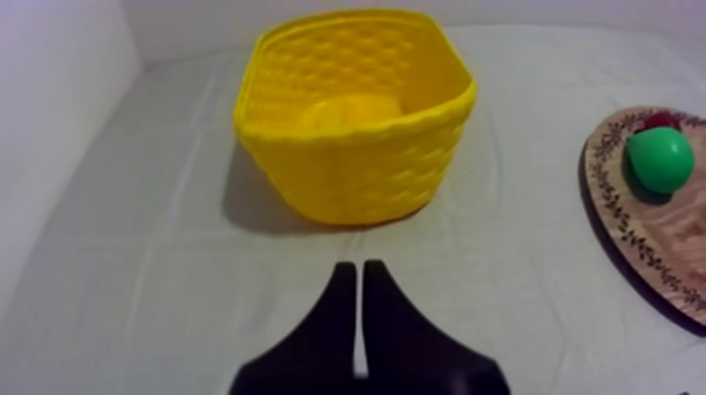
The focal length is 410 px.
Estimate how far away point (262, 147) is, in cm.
29.6
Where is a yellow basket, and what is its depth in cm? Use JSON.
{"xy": [357, 168], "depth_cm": 29.6}
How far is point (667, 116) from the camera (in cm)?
36.5
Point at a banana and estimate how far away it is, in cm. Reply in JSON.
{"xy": [352, 109], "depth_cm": 48.2}
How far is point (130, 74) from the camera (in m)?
0.665
